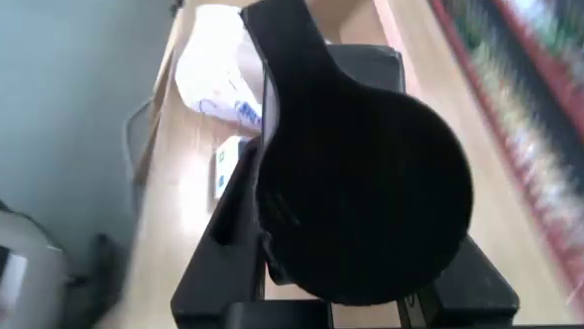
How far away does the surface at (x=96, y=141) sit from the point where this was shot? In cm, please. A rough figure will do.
It's roughly 120 cm from the lens.

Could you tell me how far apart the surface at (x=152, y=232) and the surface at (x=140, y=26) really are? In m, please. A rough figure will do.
approx 1.54 m

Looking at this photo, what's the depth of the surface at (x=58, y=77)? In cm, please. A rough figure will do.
Close to 124 cm.

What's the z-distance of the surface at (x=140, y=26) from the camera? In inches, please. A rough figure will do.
It's roughly 64 in from the lens.

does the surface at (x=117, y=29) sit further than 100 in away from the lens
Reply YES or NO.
NO.

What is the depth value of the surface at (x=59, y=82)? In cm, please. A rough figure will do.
124 cm from the camera.

